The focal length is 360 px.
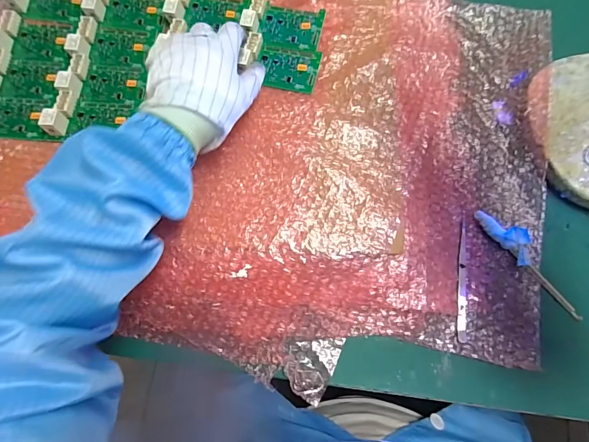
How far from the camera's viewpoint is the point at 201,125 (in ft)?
1.05

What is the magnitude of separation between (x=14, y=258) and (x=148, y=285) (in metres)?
0.14

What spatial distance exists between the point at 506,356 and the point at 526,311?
0.173ft

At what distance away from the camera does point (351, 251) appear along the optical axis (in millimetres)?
357

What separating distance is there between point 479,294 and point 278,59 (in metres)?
0.36

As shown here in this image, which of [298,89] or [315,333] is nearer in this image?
[315,333]

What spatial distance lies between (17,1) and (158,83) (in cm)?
29.5

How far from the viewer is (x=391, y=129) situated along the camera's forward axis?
1.346 feet

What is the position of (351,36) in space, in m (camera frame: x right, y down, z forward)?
(0.071, -0.233, 0.456)

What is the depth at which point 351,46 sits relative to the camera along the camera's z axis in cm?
45.0

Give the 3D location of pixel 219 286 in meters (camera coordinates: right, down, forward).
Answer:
(-0.075, 0.064, 0.357)

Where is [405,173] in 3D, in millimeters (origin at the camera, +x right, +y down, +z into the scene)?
(121, -52, 394)

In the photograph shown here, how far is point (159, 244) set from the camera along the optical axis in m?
0.32

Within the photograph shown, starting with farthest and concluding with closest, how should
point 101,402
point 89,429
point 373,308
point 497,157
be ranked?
1. point 497,157
2. point 373,308
3. point 101,402
4. point 89,429

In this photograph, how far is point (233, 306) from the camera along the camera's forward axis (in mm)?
363

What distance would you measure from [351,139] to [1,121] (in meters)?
0.41

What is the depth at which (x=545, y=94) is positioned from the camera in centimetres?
42.5

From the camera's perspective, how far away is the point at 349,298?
36.7 centimetres

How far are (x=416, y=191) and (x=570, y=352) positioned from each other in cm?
22.1

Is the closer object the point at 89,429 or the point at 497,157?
the point at 89,429

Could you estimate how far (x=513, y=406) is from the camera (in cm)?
34.6

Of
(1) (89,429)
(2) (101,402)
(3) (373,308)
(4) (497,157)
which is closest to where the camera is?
(1) (89,429)

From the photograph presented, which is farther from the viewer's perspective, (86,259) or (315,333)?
(315,333)
